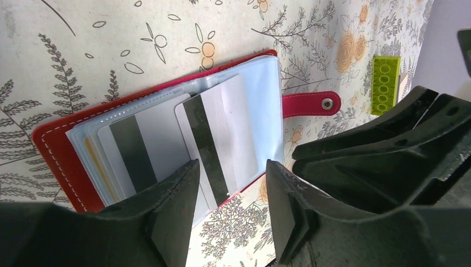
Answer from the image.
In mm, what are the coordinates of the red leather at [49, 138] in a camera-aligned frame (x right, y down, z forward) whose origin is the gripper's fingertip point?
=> (-79, -18, -46)
